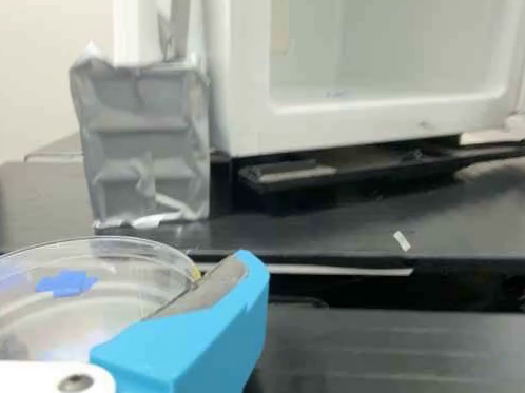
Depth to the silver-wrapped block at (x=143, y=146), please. 32.6 cm
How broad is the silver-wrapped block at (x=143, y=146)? 8.9 cm
